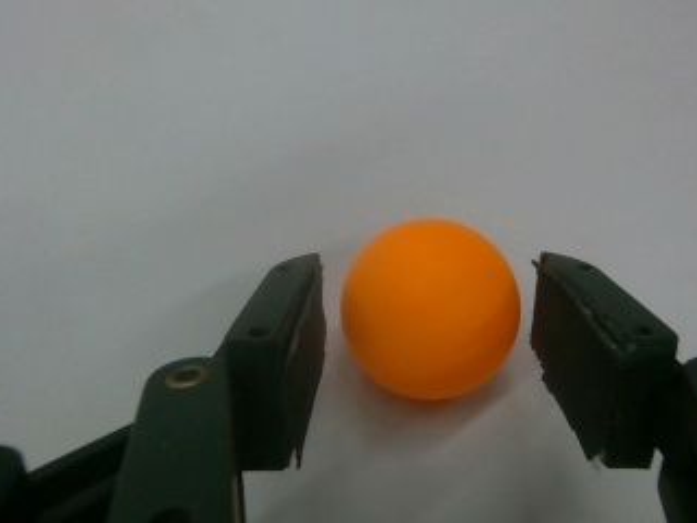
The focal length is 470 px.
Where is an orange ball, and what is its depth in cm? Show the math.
Location: (430, 308)
Opposite edges: (343, 310), (519, 310)
Apparent size = 519 − 343 = 176 px
Actual size ≈ 3.2 cm
Depth = focal length × actual size ÷ apparent size = 470 × 3.2 ÷ 176 = 8.5 cm
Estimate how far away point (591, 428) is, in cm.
7.4
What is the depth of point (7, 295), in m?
0.12
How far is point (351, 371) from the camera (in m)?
0.12
